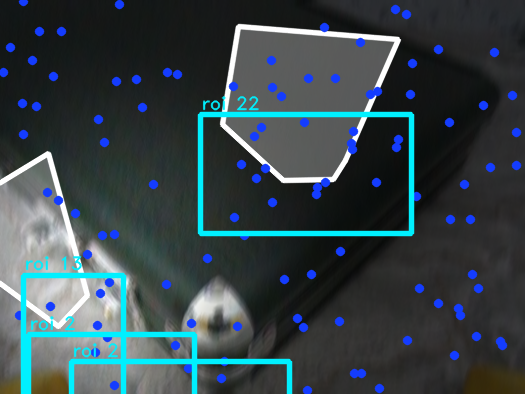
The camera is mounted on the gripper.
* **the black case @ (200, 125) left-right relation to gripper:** left
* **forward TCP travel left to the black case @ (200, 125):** 10 cm
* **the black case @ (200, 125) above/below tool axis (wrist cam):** up 4 cm
